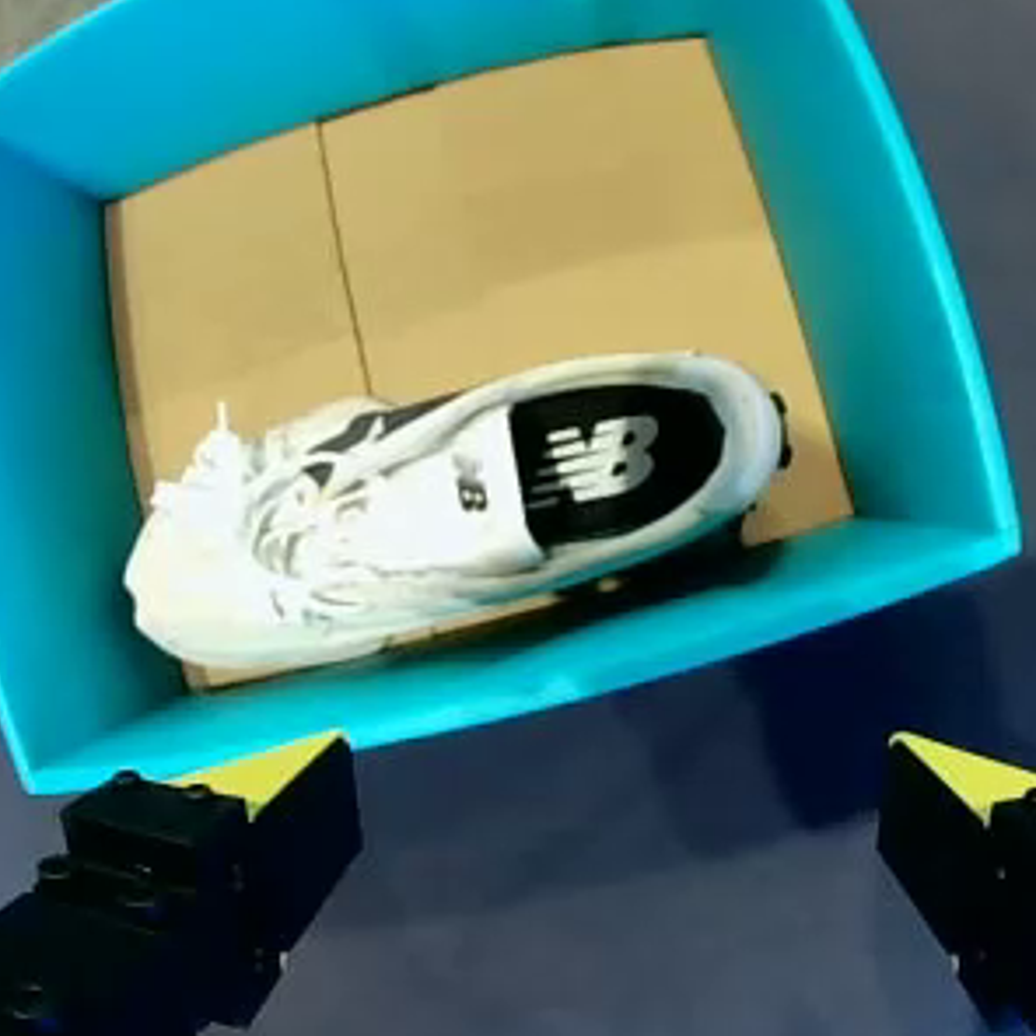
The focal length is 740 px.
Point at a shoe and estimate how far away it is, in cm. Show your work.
Location: (330, 537)
Edges: (439, 399), (471, 614)
Size in pixels = sqrt((471 - 439)^2 + (614 - 399)^2) = 217 px
True size ≈ 7.3 cm
Depth = focal length * true size / size in pixels = 740 * 7.3 / 217 = 24.9 cm
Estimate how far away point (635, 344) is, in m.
0.344
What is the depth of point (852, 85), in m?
0.217
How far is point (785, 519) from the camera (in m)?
0.344
